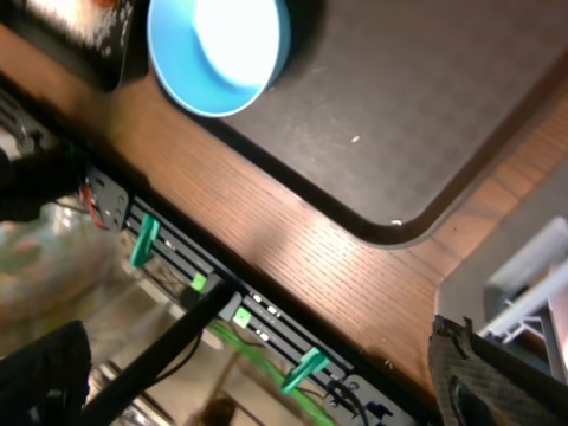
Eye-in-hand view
distance from camera to the light blue cup?

The light blue cup sits about 33.5 cm away.

I need to point straight at the light blue cup. How much left/right, how much up/down?

About 2.9 cm left and 6.8 cm up.

